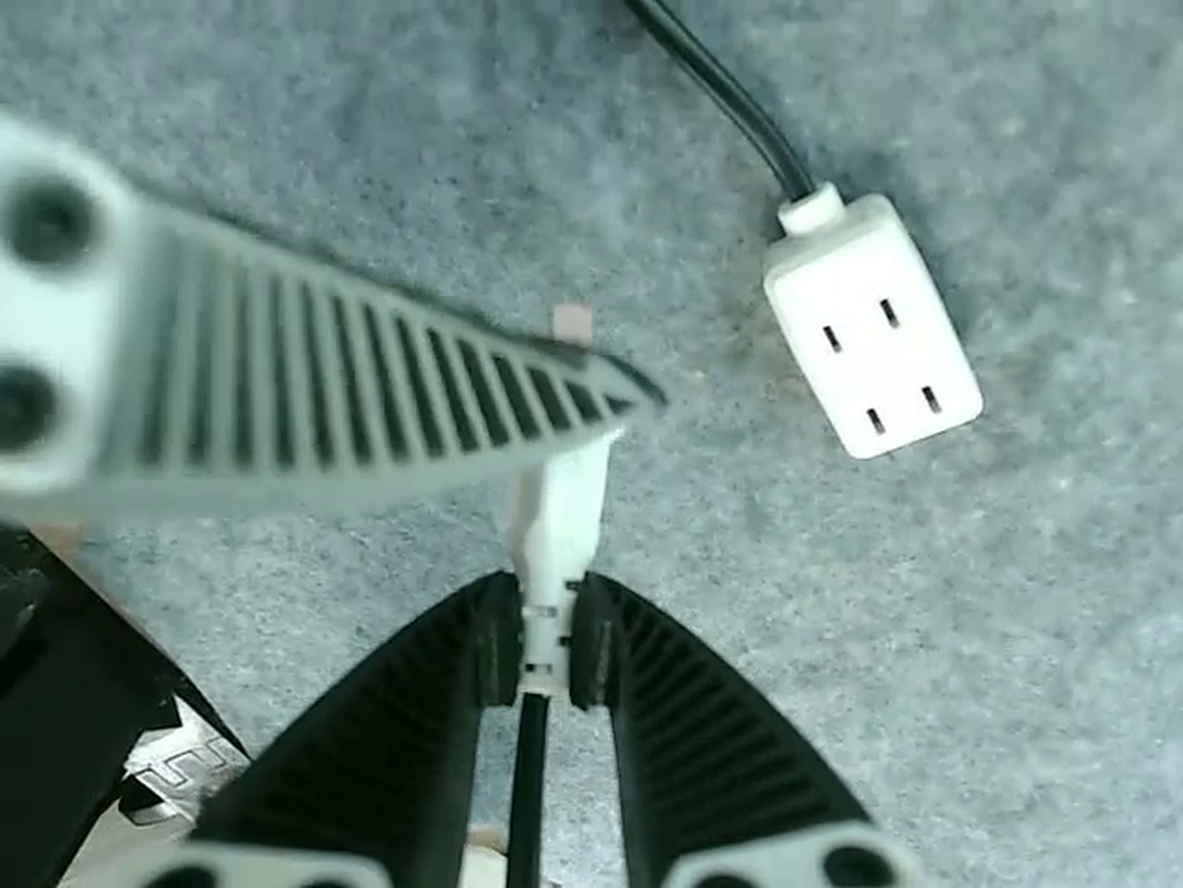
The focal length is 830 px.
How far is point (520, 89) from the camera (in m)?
0.17
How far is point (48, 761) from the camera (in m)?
0.20
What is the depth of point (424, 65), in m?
0.16
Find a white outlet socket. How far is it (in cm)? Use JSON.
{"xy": [873, 352], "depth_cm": 16.9}
